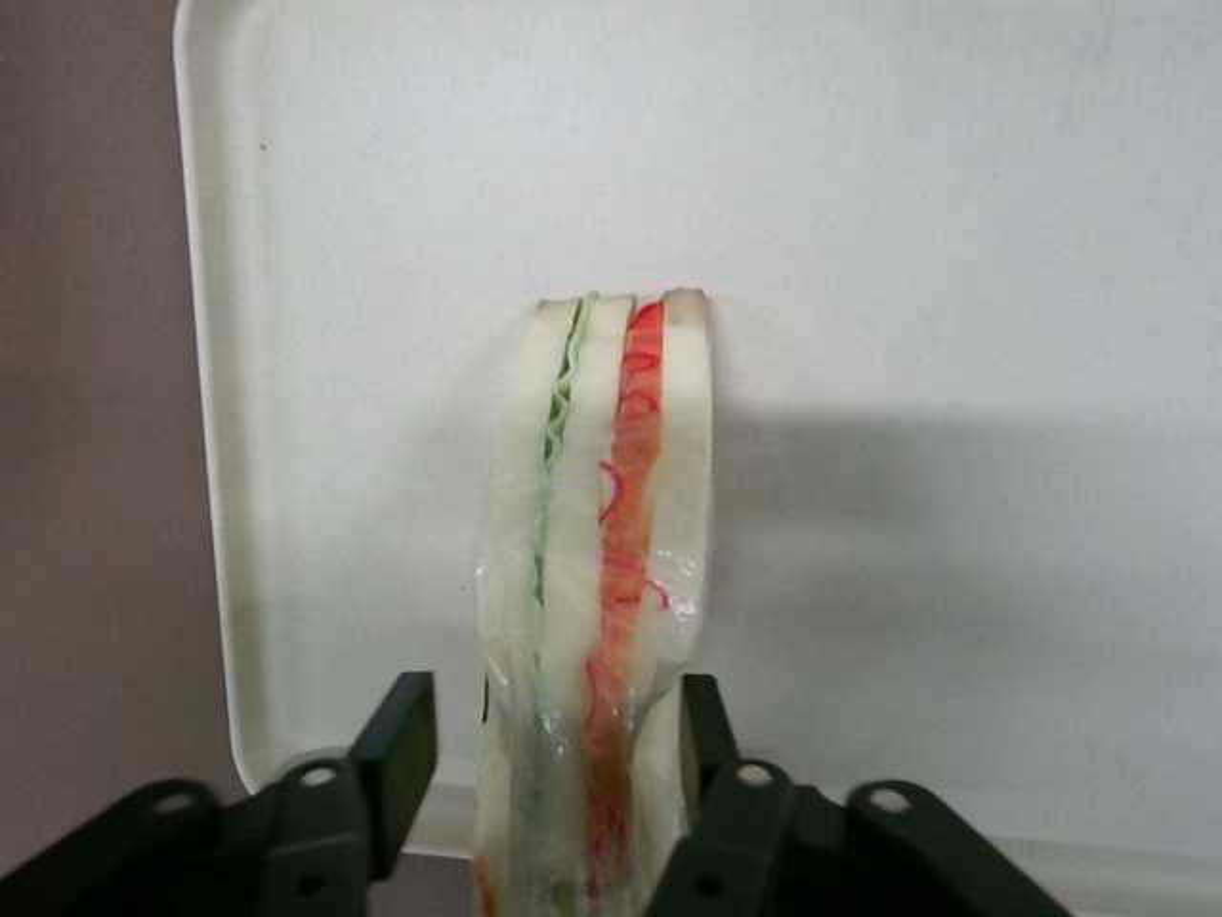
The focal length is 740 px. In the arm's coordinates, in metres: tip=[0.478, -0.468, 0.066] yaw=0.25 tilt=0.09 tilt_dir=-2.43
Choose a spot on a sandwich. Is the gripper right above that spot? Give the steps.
Sandwich: at (596, 574)
Spot straight below the gripper: (561, 705)
Error right in the picture ≈ 0.008 m
Error up in the picture ≈ 0.032 m
Picture right, in the arm's axes = (cos(yaw), sin(yaw)) = (cos(0.25), sin(0.25)) = (0.969, 0.247)
Picture up, in the arm's axes = (-sin(yaw), cos(yaw)) = (-0.247, 0.969)
Move = error right * picture right + error up * picture up = 0.008 * (0.969, 0.247) + 0.032 * (-0.247, 0.969) = (0.000, 0.033) m
Goal = tip + move = (0.478, -0.468) + (0.000, 0.033) = (0.478, -0.435) m
Distance to move = sqrt(0.000^2 + 0.033^2) = 0.033 m
Lined up (within 0.02 m)? 0.033 >= 0.02, so no
